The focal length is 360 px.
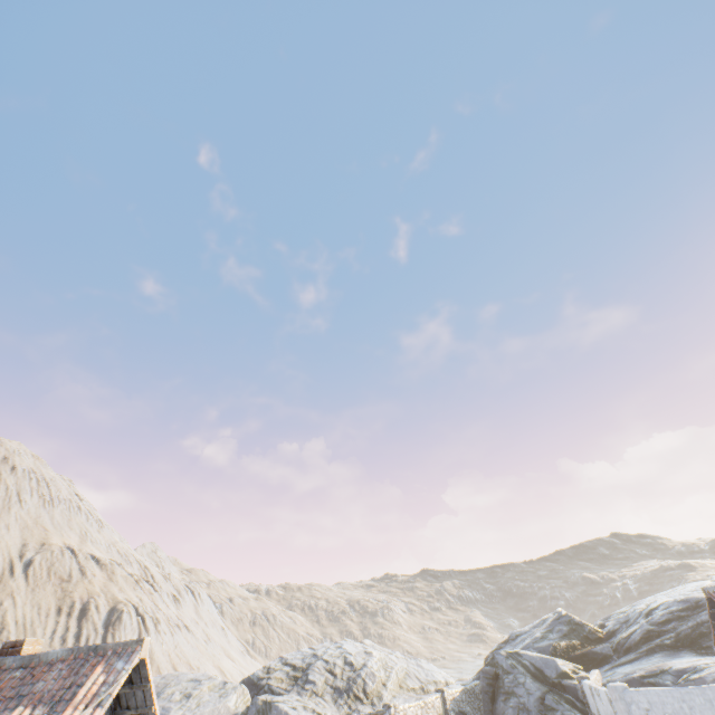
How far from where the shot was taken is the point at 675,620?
2602cm

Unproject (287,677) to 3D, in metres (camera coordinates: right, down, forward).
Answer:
(-5.39, 24.69, 27.58)

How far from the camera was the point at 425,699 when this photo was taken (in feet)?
72.7

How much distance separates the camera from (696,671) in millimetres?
19172

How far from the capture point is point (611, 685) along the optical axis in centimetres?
1605

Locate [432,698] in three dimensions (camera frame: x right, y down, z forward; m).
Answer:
(4.78, 21.64, 22.67)

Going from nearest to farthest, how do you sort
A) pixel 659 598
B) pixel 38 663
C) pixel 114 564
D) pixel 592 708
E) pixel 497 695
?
pixel 38 663 → pixel 592 708 → pixel 497 695 → pixel 659 598 → pixel 114 564

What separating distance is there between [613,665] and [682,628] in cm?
537

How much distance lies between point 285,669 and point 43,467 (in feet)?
257

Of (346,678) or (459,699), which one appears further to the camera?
(346,678)

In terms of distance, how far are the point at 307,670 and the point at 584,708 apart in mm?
18884

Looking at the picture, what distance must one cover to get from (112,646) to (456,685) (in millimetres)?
33065

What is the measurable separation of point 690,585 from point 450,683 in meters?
21.3

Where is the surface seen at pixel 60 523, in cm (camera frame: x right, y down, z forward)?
(-5320, 2976, 6412)

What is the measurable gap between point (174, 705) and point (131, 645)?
23424 mm

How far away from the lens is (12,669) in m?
6.92

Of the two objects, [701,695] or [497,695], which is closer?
[701,695]

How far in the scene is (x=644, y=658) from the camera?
81.1 feet

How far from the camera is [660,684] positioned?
67.4ft

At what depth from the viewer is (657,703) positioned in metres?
15.3

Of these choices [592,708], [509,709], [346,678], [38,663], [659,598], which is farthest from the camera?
[659,598]

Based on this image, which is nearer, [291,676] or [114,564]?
[291,676]

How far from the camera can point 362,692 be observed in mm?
25750
